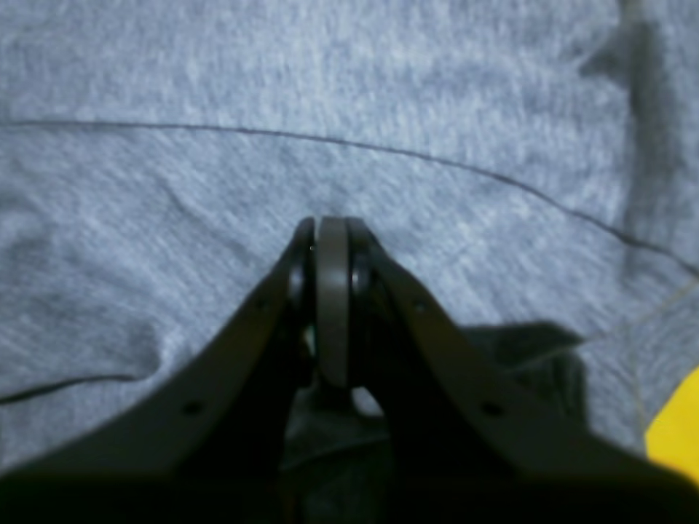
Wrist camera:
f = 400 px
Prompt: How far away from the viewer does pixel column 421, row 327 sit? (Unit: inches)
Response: 3.1 inches

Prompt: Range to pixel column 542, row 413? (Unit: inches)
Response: 2.3 inches

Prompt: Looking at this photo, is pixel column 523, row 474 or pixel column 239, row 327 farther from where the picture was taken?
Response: pixel column 239, row 327

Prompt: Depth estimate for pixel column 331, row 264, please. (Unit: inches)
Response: 3.8 inches

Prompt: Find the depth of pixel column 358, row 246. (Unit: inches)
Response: 4.0 inches

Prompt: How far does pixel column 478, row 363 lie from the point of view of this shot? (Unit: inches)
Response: 2.7 inches

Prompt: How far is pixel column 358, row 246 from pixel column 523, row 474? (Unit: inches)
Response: 2.5 inches

